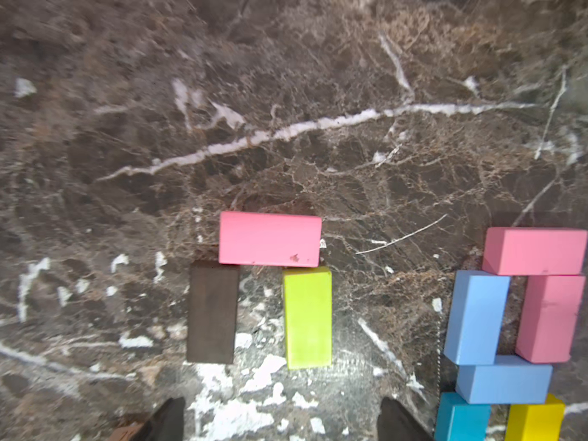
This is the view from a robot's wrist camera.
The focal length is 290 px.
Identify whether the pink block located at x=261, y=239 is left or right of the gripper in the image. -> left
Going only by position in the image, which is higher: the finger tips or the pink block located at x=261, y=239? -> the pink block located at x=261, y=239
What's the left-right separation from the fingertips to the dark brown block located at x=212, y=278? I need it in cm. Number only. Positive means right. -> -4.1
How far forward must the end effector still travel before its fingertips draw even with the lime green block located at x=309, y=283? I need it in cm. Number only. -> 8.8
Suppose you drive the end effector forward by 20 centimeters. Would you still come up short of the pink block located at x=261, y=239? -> no
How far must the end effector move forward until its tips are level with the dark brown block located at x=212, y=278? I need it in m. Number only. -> 0.084
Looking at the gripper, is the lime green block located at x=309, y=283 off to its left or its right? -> right
